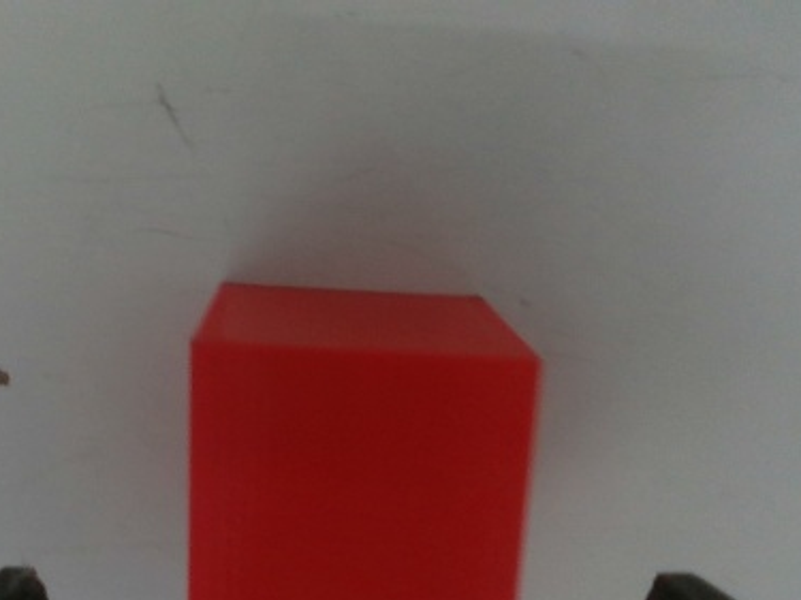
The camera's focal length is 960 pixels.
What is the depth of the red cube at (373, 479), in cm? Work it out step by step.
Physical span: about 4.7 cm
Endpoints: (190, 470), (523, 487)
Apparent span = sqrt((523 - 190)^2 + (487 - 470)^2) = 333 px
Depth = focal length * physical span / apparent span = 960 * 4.7 / 333 = 13.5 cm
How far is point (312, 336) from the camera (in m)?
0.138
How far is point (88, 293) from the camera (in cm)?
17.7
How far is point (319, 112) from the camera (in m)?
0.169
